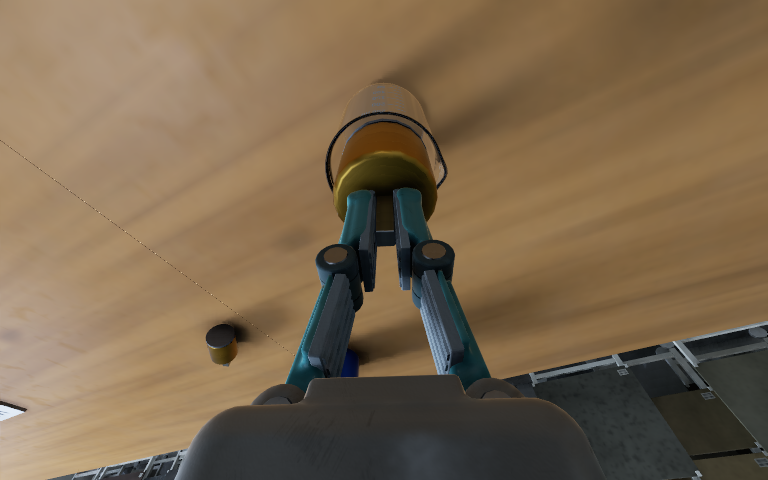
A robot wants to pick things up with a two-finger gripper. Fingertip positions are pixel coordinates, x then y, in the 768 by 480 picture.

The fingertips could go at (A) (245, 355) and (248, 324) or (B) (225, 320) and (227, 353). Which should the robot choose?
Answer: B

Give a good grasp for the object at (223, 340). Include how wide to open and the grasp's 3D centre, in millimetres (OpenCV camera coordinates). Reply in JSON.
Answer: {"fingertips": [[198, 333], [256, 343]], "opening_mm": 77, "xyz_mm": [-222, 140, 414]}

